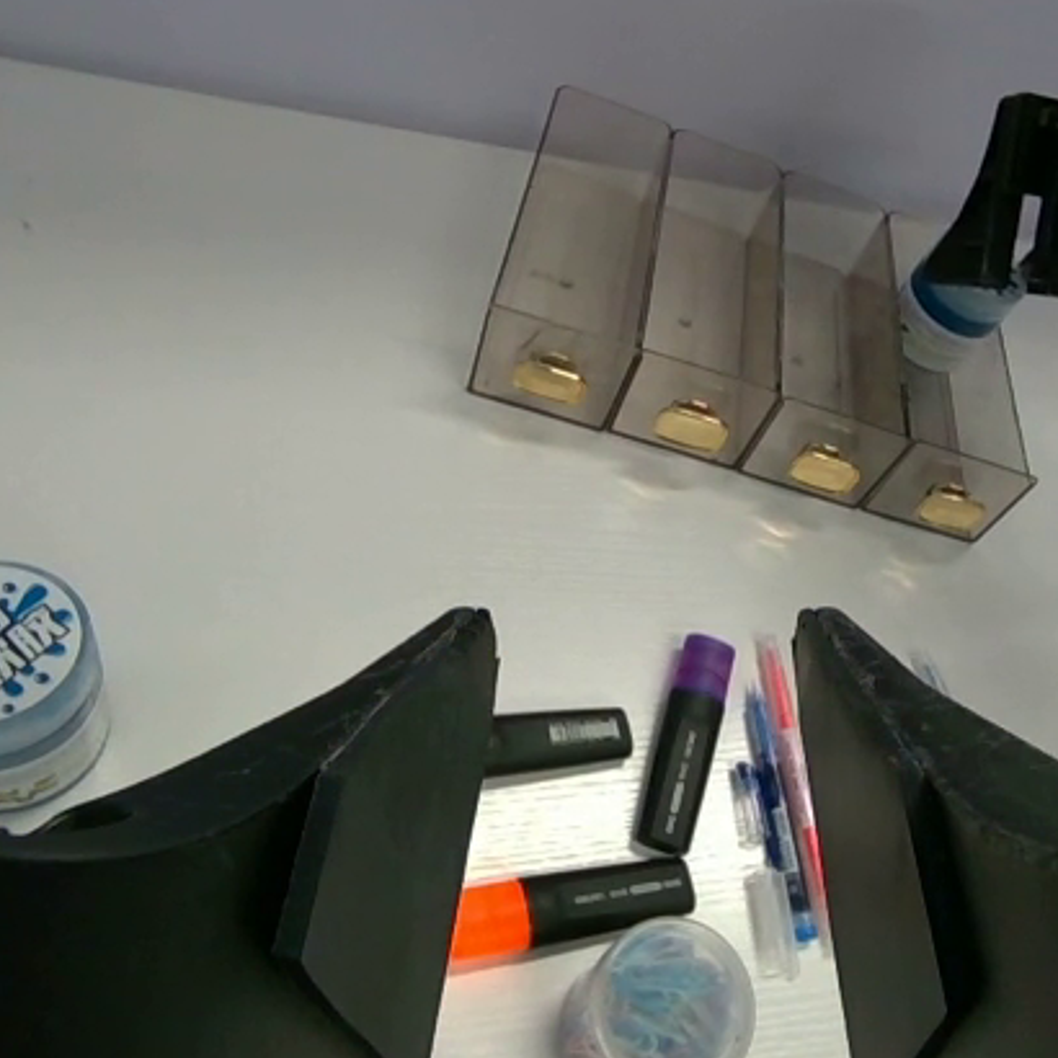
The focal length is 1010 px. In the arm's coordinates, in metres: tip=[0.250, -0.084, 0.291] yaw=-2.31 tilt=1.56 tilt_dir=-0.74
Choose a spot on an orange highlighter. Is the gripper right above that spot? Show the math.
Orange highlighter: at (514, 914)
Where the gripper would land: (402, 1029)
Offset right in the image ≈ 0.035 m
Offset up in the image ≈ 0.040 m
Image right, in the arm's axes = (cos(yaw), sin(yaw)) = (cos(-2.31), sin(-2.31)) = (-0.674, -0.739)
Image up, in the arm's axes = (-sin(yaw), cos(yaw)) = (0.739, -0.674)
Move = offset right · image right + offset up · image up = 0.035 · (-0.674, -0.739) + 0.040 · (0.739, -0.674) = (0.006, -0.053) m
Goal = tip + move = (0.250, -0.084) + (0.006, -0.053) = (0.256, -0.137) m
Length of the move = √(0.006² + (-0.053)²) = 0.053 m
Lined up (within 0.02 m)? 0.053 ≥ 0.02, so no
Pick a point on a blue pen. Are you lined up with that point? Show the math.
Blue pen: at (780, 837)
Where the gripper would land: (402, 1029)
Offset right in the image ≈ 0.156 m
Offset up in the image ≈ 0.090 m
Image right, in the arm's axes = (cos(yaw), sin(yaw)) = (cos(-2.31), sin(-2.31)) = (-0.674, -0.739)
Image up, in the arm's axes = (-sin(yaw), cos(yaw)) = (0.739, -0.674)
Move = offset right · image right + offset up · image up = 0.156 · (-0.674, -0.739) + 0.090 · (0.739, -0.674) = (-0.039, -0.176) m
Goal = tip + move = (0.250, -0.084) + (-0.039, -0.176) = (0.211, -0.260) m
Length of the move = √((-0.039)² + (-0.176)²) = 0.180 m
Lined up (within 0.02 m)? 0.180 ≥ 0.02, so no
